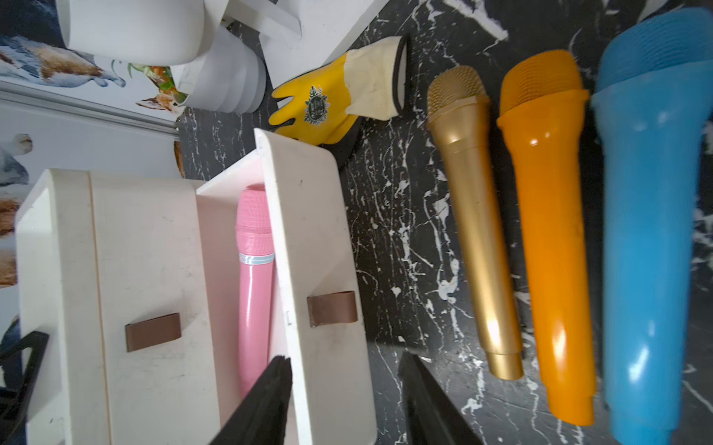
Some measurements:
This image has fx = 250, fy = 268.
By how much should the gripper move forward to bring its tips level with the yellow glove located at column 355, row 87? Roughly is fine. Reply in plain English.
Along the gripper's pointing direction, the yellow glove located at column 355, row 87 lies ahead of the fingertips by 25 cm.

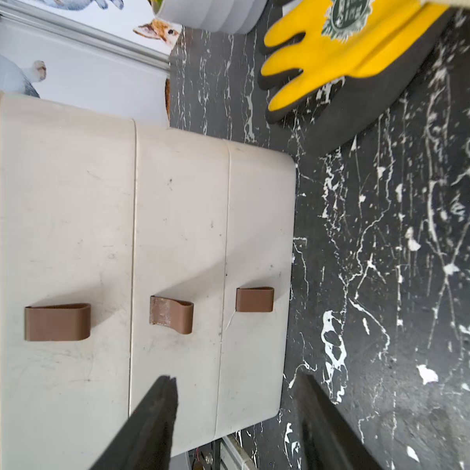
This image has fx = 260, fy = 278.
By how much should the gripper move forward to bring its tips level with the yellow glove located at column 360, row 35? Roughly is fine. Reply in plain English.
Along the gripper's pointing direction, the yellow glove located at column 360, row 35 lies ahead of the fingertips by 15 cm.

